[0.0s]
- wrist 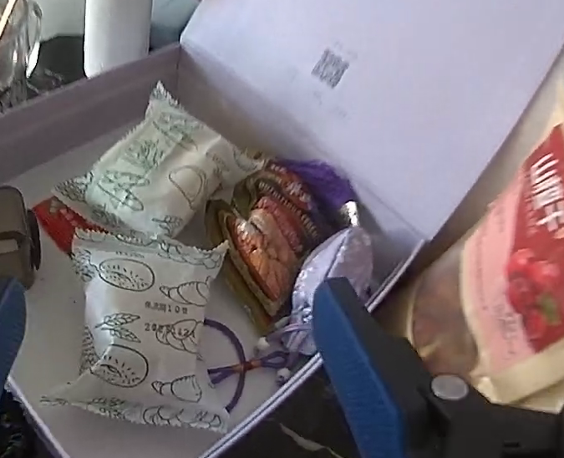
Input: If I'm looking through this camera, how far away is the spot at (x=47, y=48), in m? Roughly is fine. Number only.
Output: 0.39
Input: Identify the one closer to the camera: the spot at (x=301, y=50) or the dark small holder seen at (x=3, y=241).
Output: dark small holder seen at (x=3, y=241)
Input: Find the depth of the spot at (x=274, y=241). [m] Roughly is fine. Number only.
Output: 0.29
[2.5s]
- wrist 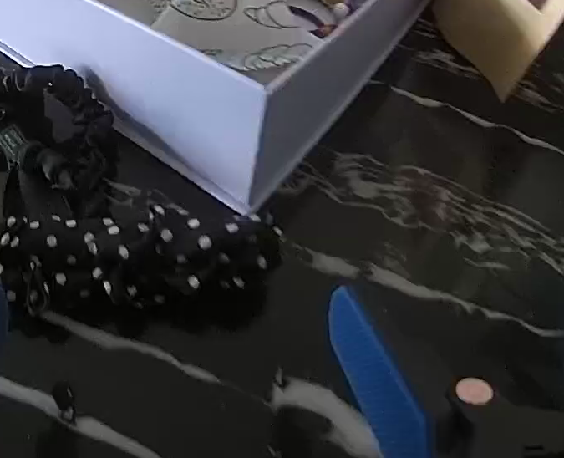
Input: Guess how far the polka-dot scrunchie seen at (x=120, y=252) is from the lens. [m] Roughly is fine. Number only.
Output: 0.14
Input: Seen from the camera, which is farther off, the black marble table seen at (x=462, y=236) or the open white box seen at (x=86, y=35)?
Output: black marble table
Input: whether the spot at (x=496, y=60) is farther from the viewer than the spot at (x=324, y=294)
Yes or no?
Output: Yes.
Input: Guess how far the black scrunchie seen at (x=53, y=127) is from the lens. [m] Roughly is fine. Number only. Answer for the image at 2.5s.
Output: 0.18
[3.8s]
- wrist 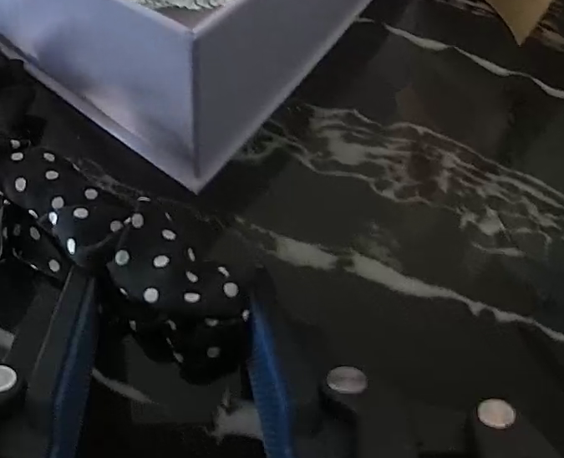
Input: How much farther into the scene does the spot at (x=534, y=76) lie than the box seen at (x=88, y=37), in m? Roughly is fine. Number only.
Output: 0.07
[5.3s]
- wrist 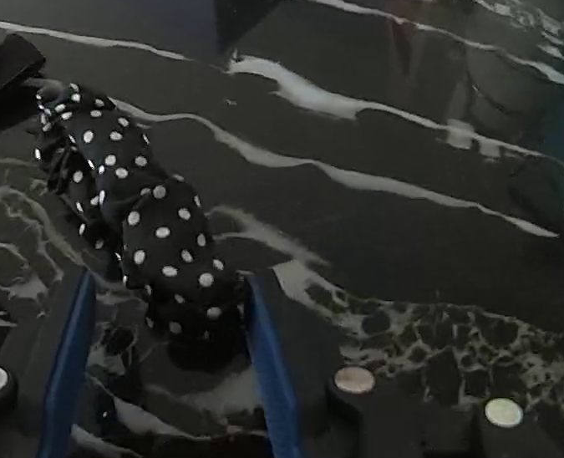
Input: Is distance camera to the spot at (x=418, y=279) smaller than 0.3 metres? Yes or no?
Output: Yes.
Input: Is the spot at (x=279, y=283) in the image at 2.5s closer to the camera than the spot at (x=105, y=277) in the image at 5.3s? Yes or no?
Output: No.
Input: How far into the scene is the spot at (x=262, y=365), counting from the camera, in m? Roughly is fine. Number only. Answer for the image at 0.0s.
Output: 0.28
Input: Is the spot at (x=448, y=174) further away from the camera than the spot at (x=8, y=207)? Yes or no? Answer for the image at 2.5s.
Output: Yes.
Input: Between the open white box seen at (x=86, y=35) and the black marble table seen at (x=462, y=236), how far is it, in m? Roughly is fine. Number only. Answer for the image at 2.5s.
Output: 0.16
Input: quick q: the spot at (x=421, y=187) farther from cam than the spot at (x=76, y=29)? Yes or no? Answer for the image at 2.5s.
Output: Yes.
